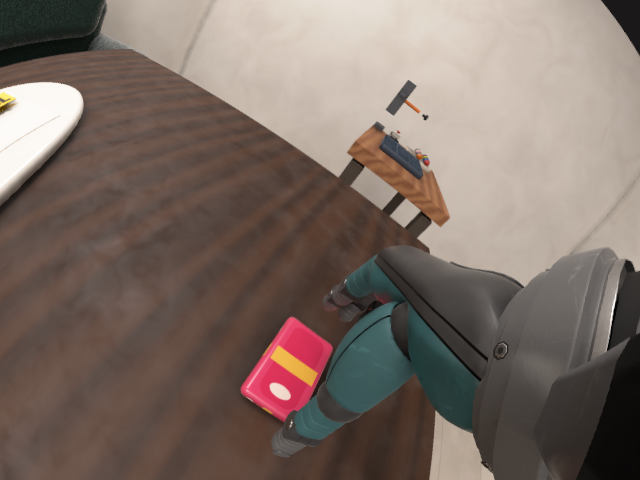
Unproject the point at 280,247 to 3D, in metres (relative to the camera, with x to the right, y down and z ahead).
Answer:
(-0.048, 0.009, 0.322)

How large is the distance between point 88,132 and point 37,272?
0.771ft

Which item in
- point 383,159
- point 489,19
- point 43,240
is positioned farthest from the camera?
point 489,19

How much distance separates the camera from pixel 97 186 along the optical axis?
0.218 metres

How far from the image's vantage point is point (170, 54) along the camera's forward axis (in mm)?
1613

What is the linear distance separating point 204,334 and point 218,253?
93 mm

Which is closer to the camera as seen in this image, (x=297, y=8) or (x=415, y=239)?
(x=415, y=239)

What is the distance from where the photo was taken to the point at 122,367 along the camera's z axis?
13.9 cm

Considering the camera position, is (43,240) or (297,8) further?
(297,8)

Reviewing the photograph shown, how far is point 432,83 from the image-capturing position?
4.857 ft

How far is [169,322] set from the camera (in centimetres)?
18.6

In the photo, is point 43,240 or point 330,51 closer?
point 43,240

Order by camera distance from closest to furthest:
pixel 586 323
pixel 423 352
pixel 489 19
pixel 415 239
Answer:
pixel 586 323 → pixel 423 352 → pixel 415 239 → pixel 489 19

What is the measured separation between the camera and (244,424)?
163 mm

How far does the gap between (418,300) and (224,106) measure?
1.993 feet

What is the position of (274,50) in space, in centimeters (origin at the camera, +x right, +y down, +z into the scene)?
(-34.6, -144.3, 164.2)

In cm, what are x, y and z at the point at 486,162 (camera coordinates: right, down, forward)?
(122.0, -56.8, 162.2)

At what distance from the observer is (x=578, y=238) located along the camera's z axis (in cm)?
157.4

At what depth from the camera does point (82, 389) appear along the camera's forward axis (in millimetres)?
109

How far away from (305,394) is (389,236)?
1.224 feet

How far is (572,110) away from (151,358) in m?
2.479

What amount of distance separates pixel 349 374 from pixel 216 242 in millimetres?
226

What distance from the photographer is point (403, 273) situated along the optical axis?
0.098 metres
